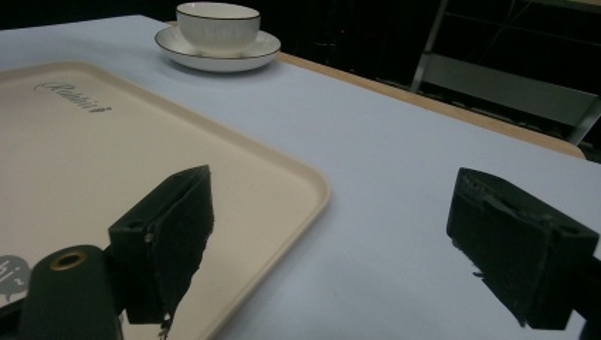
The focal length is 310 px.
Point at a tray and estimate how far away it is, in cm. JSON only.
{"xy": [97, 138], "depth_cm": 27.5}
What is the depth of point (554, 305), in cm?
6.5
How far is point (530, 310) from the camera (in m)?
0.067
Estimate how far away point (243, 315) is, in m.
0.166
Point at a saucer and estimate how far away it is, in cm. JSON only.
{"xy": [247, 61], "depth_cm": 40.7}
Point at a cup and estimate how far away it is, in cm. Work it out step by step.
Position in the image: (217, 24)
Endpoints: (179, 27), (257, 32)
Size in pixels = sqrt((257 - 179)^2 + (32 - 27)^2) = 78 px
Actual size: about 10.3 cm
Depth = focal length * actual size / size in pixels = 310 * 10.3 / 78 = 40.9 cm
